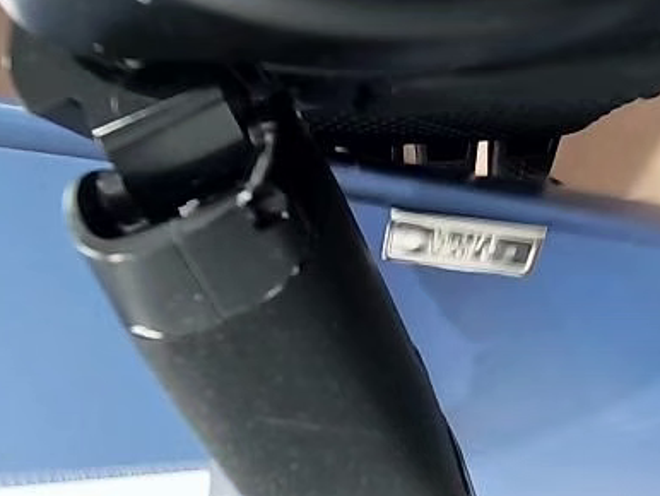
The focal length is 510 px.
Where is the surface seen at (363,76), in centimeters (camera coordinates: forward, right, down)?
(6.3, 0.4, -2.1)

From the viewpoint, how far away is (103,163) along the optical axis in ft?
0.323

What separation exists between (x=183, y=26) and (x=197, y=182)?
0.66 inches

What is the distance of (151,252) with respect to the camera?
2.35 inches

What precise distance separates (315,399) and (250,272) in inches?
0.78

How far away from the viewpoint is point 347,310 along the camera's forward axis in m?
0.067

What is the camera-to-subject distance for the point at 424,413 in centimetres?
7.7

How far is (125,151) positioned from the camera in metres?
0.064

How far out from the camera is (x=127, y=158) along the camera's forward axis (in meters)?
0.064

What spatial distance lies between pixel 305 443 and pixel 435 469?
0.075 feet

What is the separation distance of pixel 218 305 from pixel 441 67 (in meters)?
0.038

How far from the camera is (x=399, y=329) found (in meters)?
0.076

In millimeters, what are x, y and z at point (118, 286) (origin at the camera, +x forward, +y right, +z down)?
(62, -24, 4)

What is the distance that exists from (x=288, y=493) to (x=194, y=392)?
21 millimetres

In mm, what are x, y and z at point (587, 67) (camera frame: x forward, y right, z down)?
(59, 31, -21)

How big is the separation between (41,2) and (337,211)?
37mm

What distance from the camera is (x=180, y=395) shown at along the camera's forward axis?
69 millimetres

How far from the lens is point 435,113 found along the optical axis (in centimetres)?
7.4
